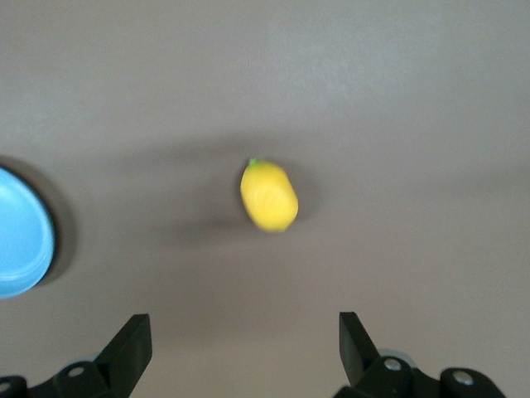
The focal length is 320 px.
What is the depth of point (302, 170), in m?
0.40
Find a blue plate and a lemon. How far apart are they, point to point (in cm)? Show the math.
Blue plate: pixel (26, 225), depth ≈ 42.7 cm
Lemon: pixel (269, 198), depth ≈ 36.5 cm
Gap across the image ≈ 32.8 cm
Depth gap = 42.7 − 36.5 = 6.2 cm
Distance = √(gap across the image² + depth gap²) = √(32.8² + 6.2²) = 33.4 cm
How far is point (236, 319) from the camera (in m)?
0.47
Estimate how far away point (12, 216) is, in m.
0.42
